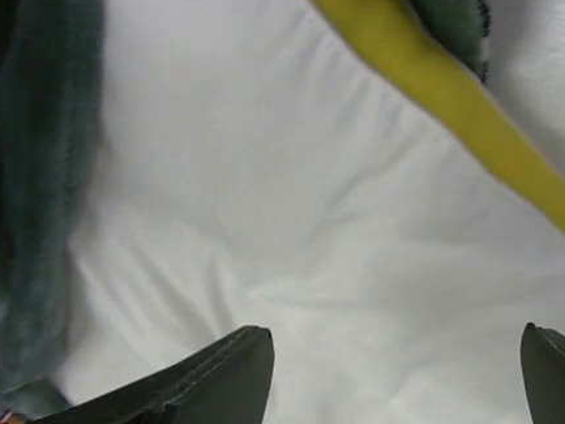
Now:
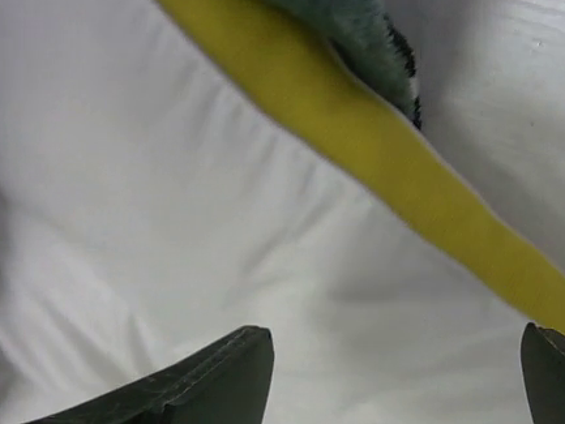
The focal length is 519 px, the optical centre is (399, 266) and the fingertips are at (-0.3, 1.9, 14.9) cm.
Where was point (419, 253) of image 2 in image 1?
[489, 192]
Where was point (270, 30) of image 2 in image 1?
out of view
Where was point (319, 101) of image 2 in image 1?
[405, 51]
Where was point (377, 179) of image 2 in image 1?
[454, 123]
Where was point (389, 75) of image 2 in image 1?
[466, 32]
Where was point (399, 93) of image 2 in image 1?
[473, 51]
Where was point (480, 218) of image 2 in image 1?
[540, 169]
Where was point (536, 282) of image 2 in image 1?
out of view
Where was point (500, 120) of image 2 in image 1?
[558, 88]
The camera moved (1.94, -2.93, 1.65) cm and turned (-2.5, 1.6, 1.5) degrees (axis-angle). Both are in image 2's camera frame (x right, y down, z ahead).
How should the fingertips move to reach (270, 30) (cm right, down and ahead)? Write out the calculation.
In image 1: out of view, so can't triangulate
Depth ~ 17.1 cm
Right of the camera = (x - centre x) * depth / focal length = (270 - 399) * 17.1 / 519 = -4.3 cm
Down from the camera = (y - centre y) * depth / focal length = (30 - 266) * 17.1 / 519 = -7.8 cm
Offset = (right, down, depth) - fingertips = (-4.3, -7.8, 17.1) - (-0.3, 1.9, 14.9) = (-4.0, -9.7, 2.2) cm
If I closed now, would that point be between the fingertips? no
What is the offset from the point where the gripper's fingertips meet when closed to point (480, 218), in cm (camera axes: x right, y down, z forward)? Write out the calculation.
In image 1: (540, 169)
Lens distortion: small
With the camera's turn undone = (540, 169) rotated by (2.5, -1.6, -1.5) degrees = (523, 143)
Parallax in y = 143 - 218 = -75 px
Pixels from centre = 143 - 266 = -123 px
Depth = (focal length * move down - pixels from centre * move ahead) / parallax = (519 * (-2.93) - (-123) * 1.65) / (-75) = (-1520.67 - (-202.95)) / (-75) = -1317.72 / (-75) = 17.6 cm
Right of the camera = (x - centre x) * depth / focal length = (480 - 399) * 17.6 / 519 = 2.7 cm
Down from the camera = (y - centre y) * depth / focal length = (218 - 266) * 17.6 / 519 = -1.6 cm
Offset = (right, down, depth) - fingertips = (2.7, -1.6, 17.6) - (-0.3, 1.9, 14.9) = (3.0, -3.5, 2.7) cm
If I closed now, would that point be between the fingertips? no
